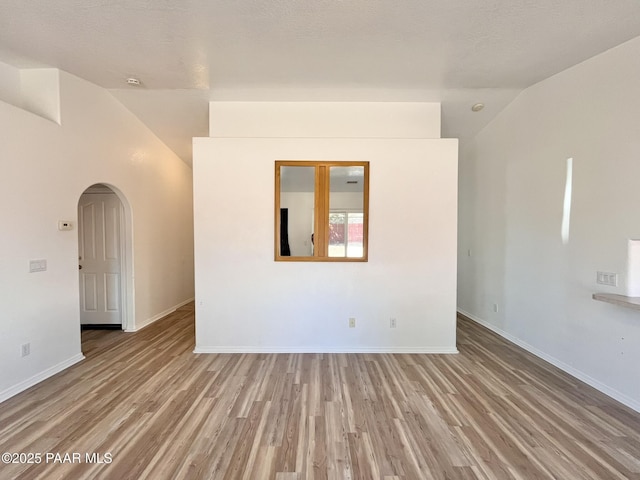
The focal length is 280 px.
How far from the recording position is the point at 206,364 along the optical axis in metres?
2.98

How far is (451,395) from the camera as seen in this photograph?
241 cm

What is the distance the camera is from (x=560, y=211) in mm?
2902

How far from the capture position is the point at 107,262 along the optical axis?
3.99 m

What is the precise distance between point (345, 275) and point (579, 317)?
2.32 m

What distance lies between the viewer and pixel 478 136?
419 cm

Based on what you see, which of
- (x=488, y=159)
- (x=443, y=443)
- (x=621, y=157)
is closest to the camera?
(x=443, y=443)

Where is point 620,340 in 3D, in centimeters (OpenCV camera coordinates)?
(255, 85, 236)

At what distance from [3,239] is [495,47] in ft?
14.7

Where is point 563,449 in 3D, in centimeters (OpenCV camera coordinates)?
(159, 137, 181)

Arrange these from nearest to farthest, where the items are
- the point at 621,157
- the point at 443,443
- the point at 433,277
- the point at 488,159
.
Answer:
1. the point at 443,443
2. the point at 621,157
3. the point at 433,277
4. the point at 488,159

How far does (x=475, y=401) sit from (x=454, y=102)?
10.6 feet

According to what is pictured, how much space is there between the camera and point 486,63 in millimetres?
2631

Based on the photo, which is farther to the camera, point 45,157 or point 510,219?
point 510,219

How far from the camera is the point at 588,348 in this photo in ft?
8.58

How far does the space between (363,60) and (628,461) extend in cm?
347

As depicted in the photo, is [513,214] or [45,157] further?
[513,214]

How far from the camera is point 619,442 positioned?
1.87 meters

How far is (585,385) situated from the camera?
101 inches

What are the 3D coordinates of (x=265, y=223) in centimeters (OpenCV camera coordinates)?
(-64, -19, 328)

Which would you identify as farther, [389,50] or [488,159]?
[488,159]

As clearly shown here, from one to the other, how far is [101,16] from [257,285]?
105 inches

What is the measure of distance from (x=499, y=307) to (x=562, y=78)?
2.75m
